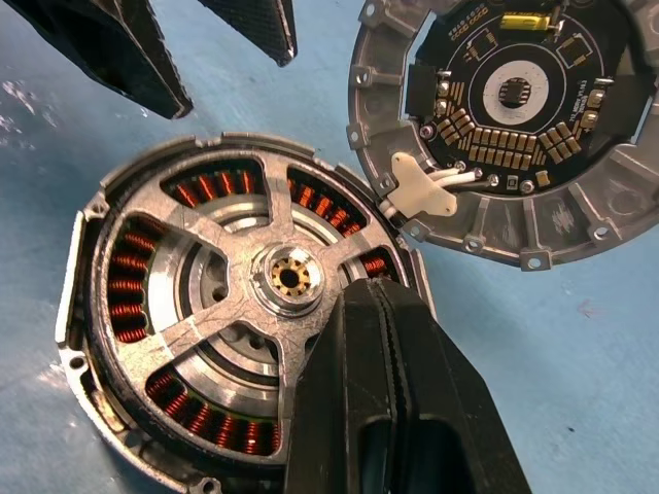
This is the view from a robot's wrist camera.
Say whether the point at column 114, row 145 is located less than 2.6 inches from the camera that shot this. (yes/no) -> No
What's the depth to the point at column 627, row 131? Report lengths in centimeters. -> 9.5 centimeters
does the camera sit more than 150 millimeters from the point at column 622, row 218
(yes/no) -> No
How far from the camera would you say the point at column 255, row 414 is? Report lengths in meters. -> 0.095 meters
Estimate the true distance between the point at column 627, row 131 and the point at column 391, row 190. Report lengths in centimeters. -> 6.0 centimeters
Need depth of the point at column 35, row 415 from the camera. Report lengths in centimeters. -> 10.2 centimeters
